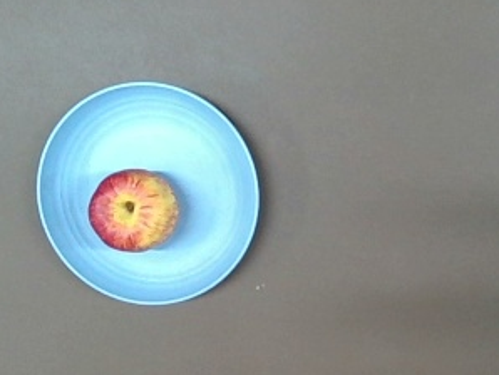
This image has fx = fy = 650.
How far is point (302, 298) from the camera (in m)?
0.614
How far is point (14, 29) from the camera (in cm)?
57.2
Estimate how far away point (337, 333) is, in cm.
61.9
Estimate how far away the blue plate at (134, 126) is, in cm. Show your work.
Real size ~ 19.7 cm
Edge pixels: (148, 82), (148, 303)
Apparent size = 303 - 82 = 221 px
Depth = focal length * real size / apparent size = 650 * 19.7 / 221 = 57.9 cm
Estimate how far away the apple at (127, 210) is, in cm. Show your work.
Real size ~ 7.2 cm
Edge pixels: (89, 210), (178, 210)
Apparent size = 178 - 89 = 89 px
Depth = focal length * real size / apparent size = 650 * 7.2 / 89 = 52.6 cm
